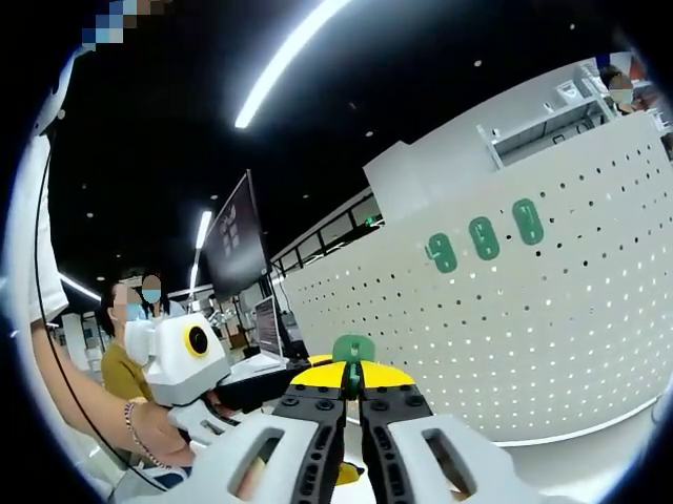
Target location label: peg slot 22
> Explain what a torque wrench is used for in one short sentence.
A torque wrench is used to tighten a fastener to a set torque.
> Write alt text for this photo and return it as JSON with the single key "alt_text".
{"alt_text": "Fisheye view of a gripper with yellow tips holding a green piece in front of a white pegboard"}
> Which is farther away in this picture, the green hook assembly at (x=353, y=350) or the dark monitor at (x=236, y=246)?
The dark monitor is deeper.
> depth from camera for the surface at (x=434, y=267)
Roughly 24.4 cm.
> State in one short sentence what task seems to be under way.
A gripper seems to be handling a green piece near a pegboard, perhaps to hang it there.
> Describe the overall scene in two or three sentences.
A wide fisheye view shows an indoor workspace with a dark ceiling and bright strip lights. A white perforated board with green pieces on it stands to the right, while screens and people wearing masks are to the left. At the bottom, a gripper with yellow tips holds a green piece.
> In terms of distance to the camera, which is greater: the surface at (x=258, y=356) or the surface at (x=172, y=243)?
I'd go with the surface at (x=172, y=243).
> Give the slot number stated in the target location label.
Slot 22
